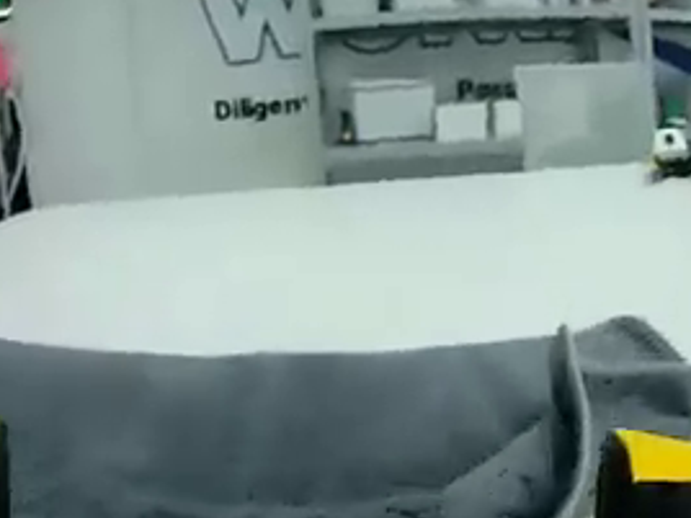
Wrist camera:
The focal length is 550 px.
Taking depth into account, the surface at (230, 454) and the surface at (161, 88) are 2773 millimetres apart.
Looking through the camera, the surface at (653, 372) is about 304 millimetres away.
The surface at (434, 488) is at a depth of 267 millimetres.
